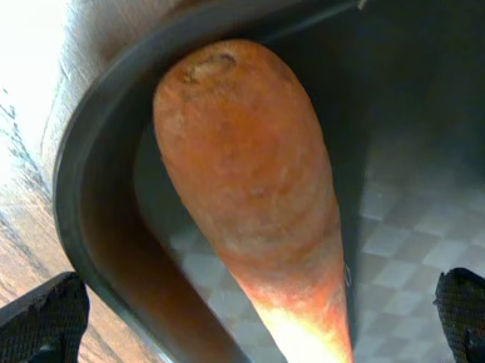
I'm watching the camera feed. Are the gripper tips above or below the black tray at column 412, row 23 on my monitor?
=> The gripper tips appear below the black tray at column 412, row 23 in the photo.
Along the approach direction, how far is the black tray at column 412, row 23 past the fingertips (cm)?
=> That'd be 1.9 cm.
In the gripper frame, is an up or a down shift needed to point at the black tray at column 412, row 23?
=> It's up.
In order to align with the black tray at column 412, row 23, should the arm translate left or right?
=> Confirmed: right.
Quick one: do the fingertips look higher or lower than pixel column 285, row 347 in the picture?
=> In the picture, the fingertips appear higher than pixel column 285, row 347.
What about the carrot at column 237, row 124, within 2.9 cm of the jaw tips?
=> no
